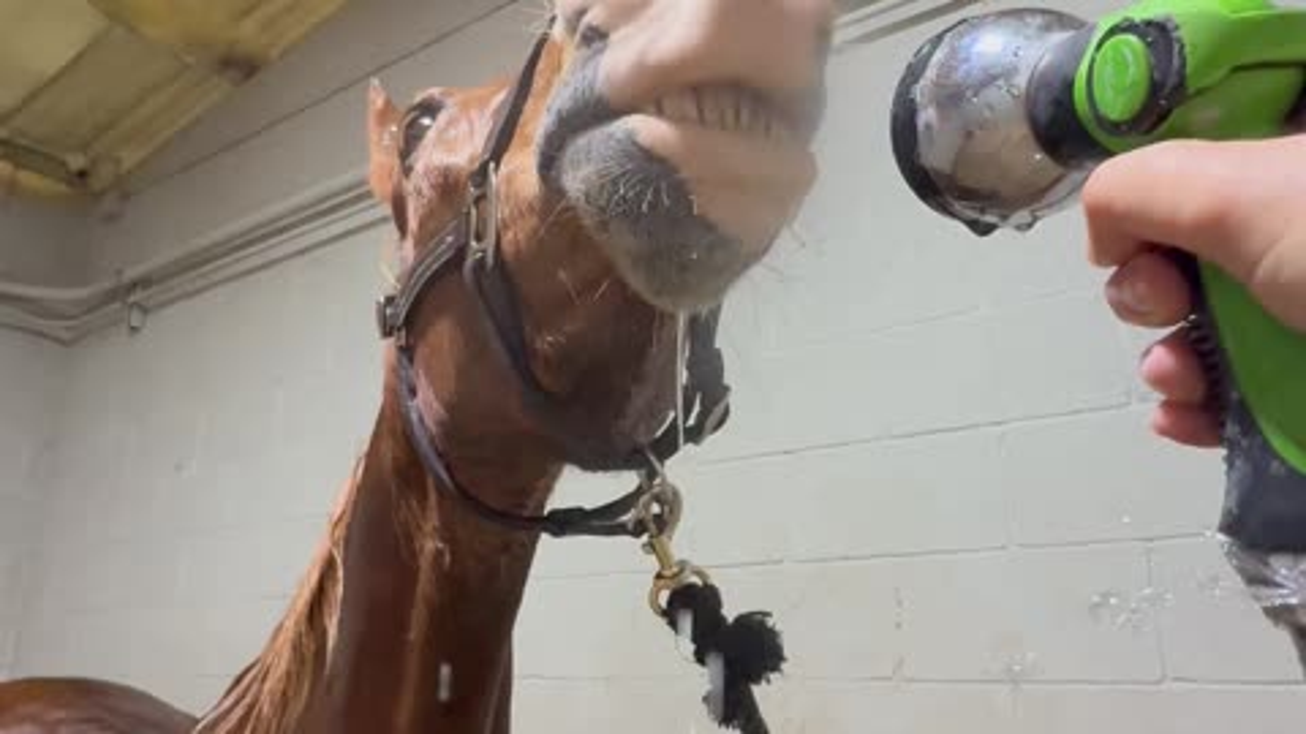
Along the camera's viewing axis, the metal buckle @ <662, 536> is 1.17m out.
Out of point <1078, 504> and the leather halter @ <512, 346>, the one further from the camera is point <1078, 504>.
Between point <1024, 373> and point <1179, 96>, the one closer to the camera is point <1179, 96>.
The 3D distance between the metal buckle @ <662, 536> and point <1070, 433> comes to 0.57m.
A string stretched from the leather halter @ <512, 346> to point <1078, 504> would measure 0.66m.
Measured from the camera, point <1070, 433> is 1.61m away.
